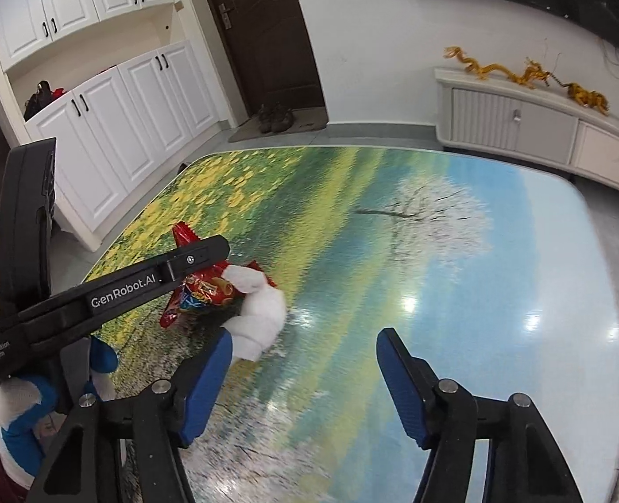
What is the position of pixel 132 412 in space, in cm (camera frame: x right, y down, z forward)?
(-5.4, 4.9, 5.9)

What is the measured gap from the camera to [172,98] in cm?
159.8

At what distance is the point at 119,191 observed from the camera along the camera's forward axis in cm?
140.0

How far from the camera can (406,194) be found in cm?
24.3

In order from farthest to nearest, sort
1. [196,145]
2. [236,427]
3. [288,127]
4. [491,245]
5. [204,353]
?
[196,145], [288,127], [491,245], [236,427], [204,353]

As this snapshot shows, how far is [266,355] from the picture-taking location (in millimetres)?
164

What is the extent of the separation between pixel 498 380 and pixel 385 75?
4.525 ft

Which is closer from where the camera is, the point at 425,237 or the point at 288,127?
the point at 425,237

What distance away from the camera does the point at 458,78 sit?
2.531 ft

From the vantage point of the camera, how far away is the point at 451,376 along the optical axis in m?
0.13

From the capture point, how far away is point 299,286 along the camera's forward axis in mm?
198

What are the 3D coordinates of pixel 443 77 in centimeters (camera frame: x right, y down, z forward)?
(51.3, -67.0, 79.1)

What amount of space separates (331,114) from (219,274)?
1.47m

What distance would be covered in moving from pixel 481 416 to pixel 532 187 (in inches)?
10.62

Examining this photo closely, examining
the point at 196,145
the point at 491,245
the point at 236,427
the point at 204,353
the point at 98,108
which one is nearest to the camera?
the point at 204,353

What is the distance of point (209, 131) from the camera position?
2.04 m

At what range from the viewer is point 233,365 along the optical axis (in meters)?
0.16

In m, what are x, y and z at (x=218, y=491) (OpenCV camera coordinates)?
(-0.051, 0.136, 0.103)

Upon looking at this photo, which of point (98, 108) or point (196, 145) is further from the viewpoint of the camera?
point (196, 145)

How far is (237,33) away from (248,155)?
6.920 feet

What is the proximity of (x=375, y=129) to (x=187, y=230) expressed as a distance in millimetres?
1405

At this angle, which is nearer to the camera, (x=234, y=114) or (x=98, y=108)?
(x=98, y=108)

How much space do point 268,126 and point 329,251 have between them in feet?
5.84
